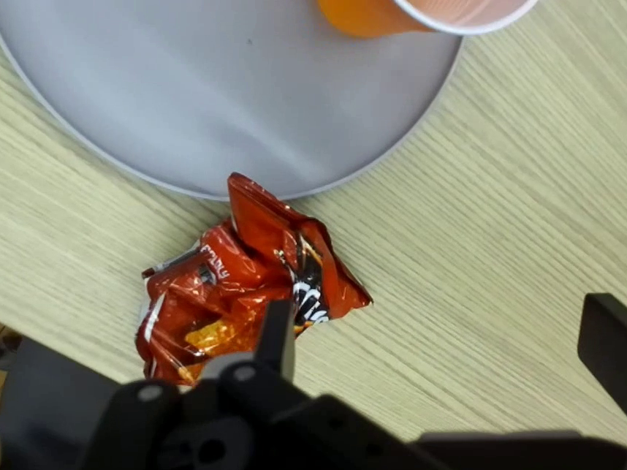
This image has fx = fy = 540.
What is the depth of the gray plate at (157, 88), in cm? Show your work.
True size: about 22.1 cm
Edges: (39, 100), (433, 100)
Size in the image = 433 - 39 = 394 px
Depth = focal length * true size / size in the image = 540 * 22.1 / 394 = 30.3 cm
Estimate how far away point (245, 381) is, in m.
0.113
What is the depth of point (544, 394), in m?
0.417
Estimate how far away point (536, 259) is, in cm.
38.8
